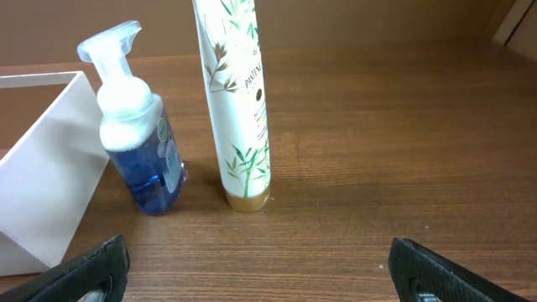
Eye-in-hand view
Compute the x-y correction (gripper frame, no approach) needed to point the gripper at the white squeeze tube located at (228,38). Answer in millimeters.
24 mm left / 64 mm up
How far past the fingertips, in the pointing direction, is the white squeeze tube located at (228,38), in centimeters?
Approx. 11.4 cm
